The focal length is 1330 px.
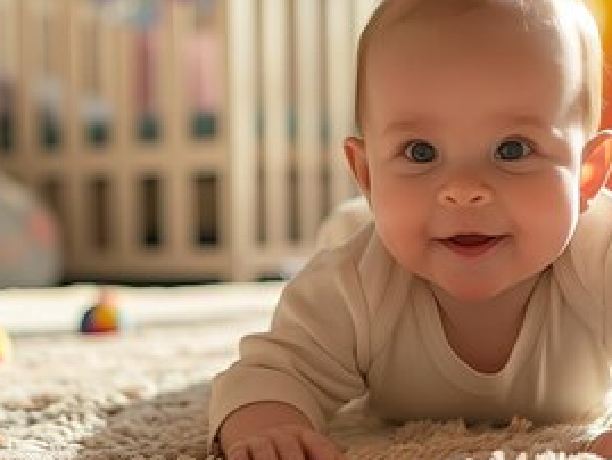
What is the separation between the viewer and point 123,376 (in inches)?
41.4

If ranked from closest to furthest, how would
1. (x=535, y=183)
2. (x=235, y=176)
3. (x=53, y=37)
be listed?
(x=535, y=183), (x=235, y=176), (x=53, y=37)

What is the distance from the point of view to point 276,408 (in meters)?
0.74

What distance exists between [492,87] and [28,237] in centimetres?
180

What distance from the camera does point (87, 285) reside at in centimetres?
257

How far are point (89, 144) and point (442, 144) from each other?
6.58ft

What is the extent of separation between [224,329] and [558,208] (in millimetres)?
781

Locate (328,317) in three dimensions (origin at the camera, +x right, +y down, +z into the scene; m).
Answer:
(0.01, 0.05, 0.81)

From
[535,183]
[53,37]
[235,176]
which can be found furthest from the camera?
[53,37]

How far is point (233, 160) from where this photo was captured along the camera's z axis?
239cm

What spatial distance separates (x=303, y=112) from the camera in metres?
2.59

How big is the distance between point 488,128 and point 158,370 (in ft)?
1.53

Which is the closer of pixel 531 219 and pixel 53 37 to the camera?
pixel 531 219

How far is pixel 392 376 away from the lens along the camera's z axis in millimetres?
831

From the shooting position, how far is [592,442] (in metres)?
0.71

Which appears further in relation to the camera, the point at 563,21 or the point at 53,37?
the point at 53,37

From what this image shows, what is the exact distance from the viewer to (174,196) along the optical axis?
249 centimetres

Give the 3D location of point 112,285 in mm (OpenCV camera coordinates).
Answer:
(-382, 110, 2622)

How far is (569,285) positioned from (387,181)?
0.44 ft

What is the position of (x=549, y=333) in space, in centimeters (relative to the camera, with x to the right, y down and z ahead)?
(15, 6, 80)

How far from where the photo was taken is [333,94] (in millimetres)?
2722

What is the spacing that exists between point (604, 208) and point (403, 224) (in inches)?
5.9

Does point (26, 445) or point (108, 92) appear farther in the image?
point (108, 92)
